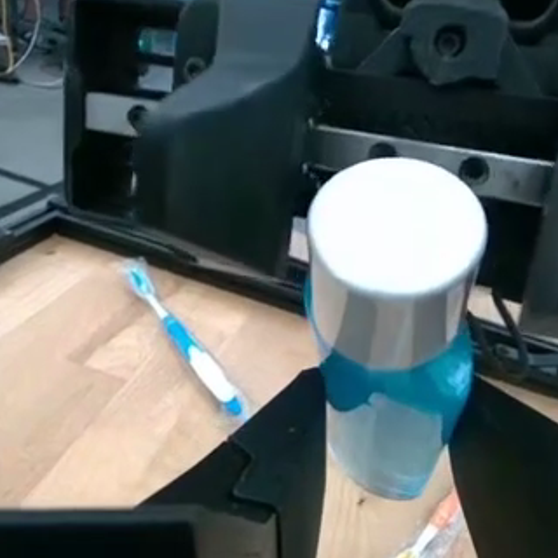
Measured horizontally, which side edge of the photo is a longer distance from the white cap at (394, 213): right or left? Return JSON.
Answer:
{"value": "left"}
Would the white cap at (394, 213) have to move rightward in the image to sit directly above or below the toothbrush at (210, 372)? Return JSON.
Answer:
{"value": "no"}
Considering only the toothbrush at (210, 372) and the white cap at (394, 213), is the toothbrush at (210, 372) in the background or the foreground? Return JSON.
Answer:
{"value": "the background"}
